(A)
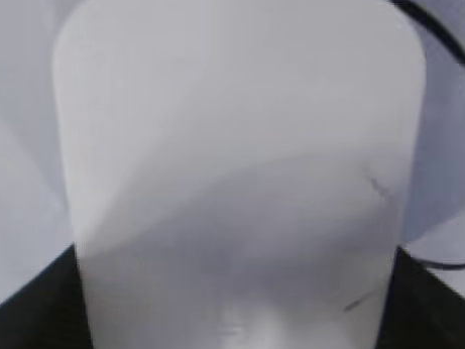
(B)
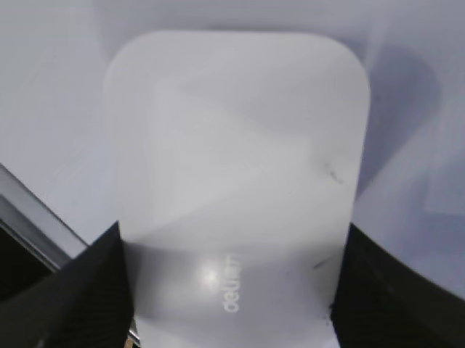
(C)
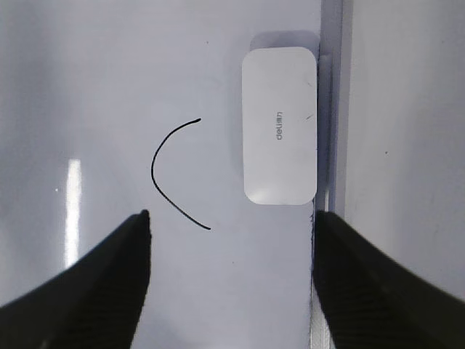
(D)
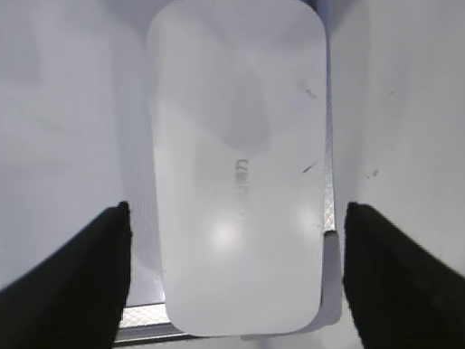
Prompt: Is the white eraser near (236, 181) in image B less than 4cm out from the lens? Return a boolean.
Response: False

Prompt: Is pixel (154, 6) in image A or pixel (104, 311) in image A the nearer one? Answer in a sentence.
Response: Checking pixel (154, 6) in image A against pixel (104, 311) in image A, the one with less depth is pixel (154, 6) in image A.

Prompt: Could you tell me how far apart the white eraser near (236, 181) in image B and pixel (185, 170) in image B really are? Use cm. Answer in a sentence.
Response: The segment joining the white eraser near (236, 181) in image B and pixel (185, 170) in image B has a length of 1.3cm.

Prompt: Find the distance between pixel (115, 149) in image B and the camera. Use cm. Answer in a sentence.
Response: Seen from the camera, pixel (115, 149) in image B lies at a depth of 8.7cm.

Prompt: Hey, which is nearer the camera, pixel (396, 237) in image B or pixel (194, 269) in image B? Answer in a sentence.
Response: Comparing how far pixel (396, 237) in image B and pixel (194, 269) in image B are from the camera, the nearer is pixel (194, 269) in image B.

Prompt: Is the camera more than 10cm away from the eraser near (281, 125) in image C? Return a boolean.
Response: True

